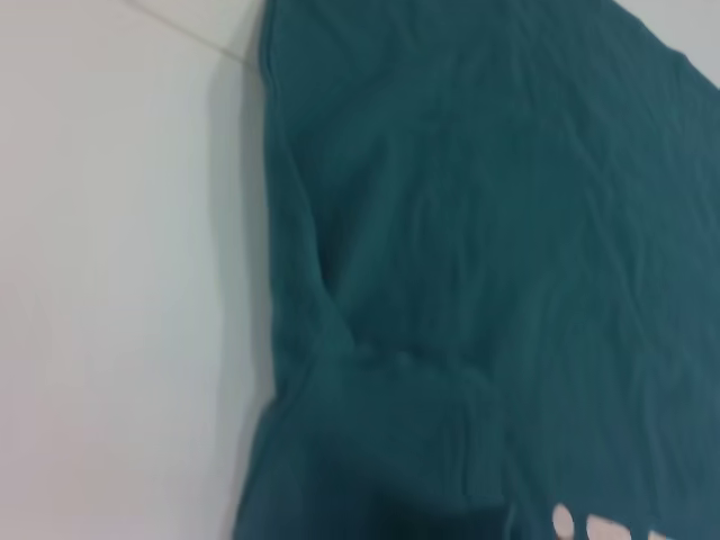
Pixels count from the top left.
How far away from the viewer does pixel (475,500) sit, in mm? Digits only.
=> 265
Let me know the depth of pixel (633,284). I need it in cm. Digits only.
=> 40.4
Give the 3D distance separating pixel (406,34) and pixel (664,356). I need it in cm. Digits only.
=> 23.1
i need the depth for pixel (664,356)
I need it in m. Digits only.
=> 0.389
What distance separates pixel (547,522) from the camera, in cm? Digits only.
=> 28.3
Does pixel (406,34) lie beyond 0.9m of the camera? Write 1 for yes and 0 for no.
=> 0
